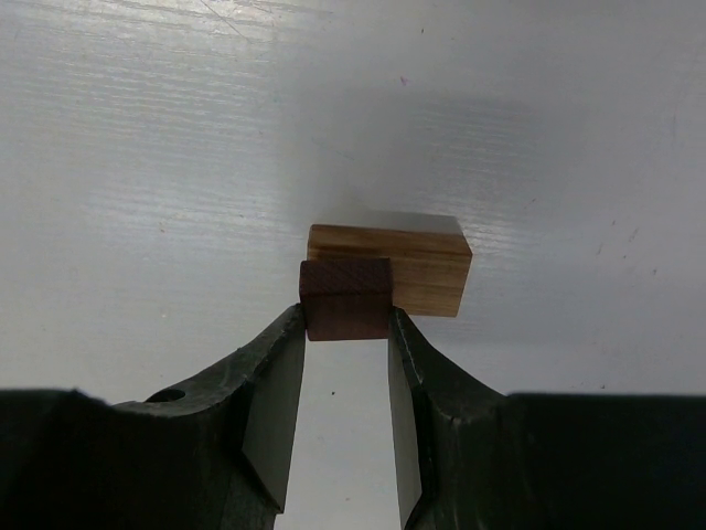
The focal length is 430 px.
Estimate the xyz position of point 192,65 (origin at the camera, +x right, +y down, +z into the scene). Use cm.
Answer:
(-5.2, -6.0, 13.2)

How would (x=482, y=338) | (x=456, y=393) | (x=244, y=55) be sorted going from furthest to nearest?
1. (x=482, y=338)
2. (x=244, y=55)
3. (x=456, y=393)

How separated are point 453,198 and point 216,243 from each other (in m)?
0.091

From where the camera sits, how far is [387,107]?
14.1 centimetres

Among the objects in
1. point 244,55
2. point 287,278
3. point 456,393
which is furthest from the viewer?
point 287,278

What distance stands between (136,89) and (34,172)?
0.050 meters

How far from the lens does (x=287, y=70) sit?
13.4 centimetres

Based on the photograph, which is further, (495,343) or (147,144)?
(495,343)

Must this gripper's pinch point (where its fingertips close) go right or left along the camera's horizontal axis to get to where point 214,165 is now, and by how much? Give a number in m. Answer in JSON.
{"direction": "left", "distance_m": 0.045}

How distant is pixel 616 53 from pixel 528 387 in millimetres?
152

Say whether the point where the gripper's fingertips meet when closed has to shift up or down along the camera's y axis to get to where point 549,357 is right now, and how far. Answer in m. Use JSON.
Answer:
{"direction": "down", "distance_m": 0.026}

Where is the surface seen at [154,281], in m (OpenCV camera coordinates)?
(-0.084, 0.008, 0.175)

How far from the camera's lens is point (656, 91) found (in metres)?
0.140

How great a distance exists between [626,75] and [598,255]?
69 mm

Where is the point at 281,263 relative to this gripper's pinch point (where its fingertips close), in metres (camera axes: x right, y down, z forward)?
(-0.026, -0.018, 0.023)

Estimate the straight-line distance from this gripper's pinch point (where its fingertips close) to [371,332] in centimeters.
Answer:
1.1

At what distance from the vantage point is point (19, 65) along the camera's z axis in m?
0.131

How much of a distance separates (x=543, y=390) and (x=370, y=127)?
15.9 centimetres

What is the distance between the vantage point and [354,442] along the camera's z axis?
23.6 cm

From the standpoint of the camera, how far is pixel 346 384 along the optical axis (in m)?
0.210

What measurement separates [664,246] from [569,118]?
7.3 cm

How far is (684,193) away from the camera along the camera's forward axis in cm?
16.0

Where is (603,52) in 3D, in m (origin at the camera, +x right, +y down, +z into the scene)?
(0.075, -0.065, 0.134)

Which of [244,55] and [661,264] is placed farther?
[661,264]

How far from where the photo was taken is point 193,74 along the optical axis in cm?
13.3

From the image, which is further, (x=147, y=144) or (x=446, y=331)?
(x=446, y=331)

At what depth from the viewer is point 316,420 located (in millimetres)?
225
